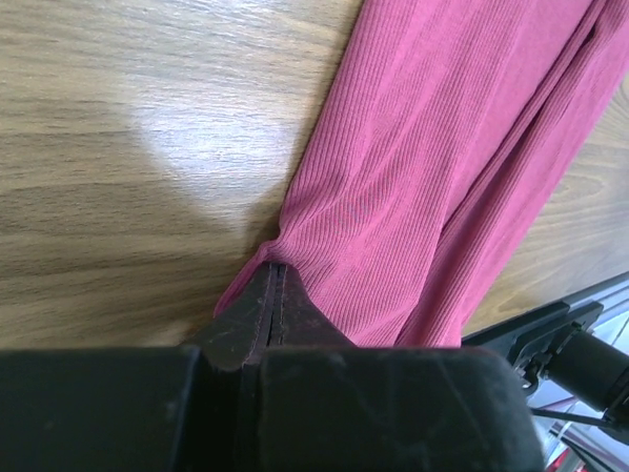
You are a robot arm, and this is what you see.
Follow the gripper's pointing line: does it get within 2 inches of the ribbed cloth located at (475, 81)?
(a) Yes
(b) No
=> (b)
